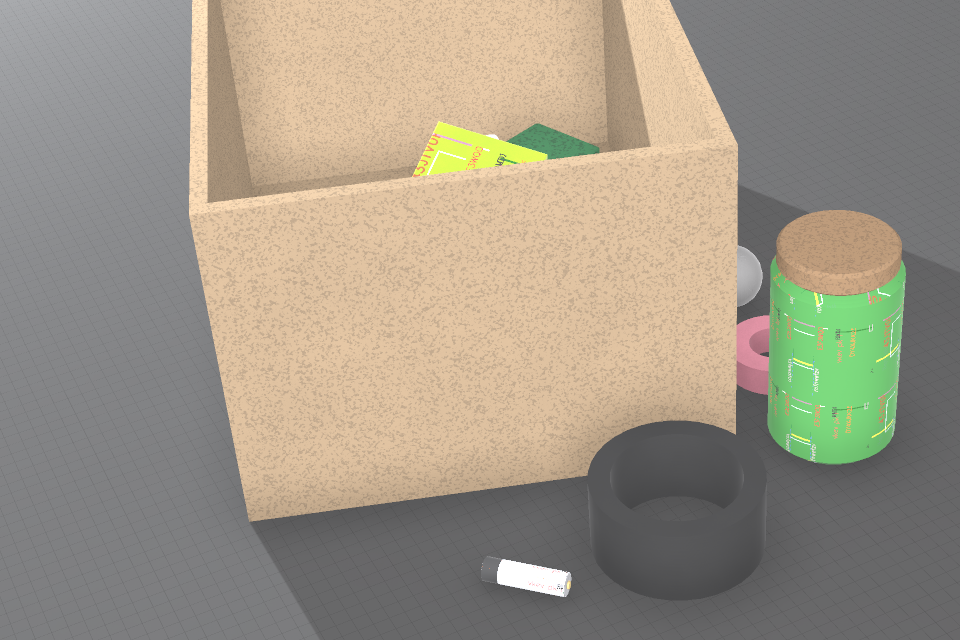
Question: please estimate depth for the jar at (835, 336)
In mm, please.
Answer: 1059 mm

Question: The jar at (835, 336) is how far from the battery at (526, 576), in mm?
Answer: 224 mm

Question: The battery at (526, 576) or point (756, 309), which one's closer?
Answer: the battery at (526, 576)

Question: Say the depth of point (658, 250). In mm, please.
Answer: 1042 mm

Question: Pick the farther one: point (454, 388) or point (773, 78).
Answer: point (773, 78)

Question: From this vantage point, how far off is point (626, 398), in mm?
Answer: 1100 mm

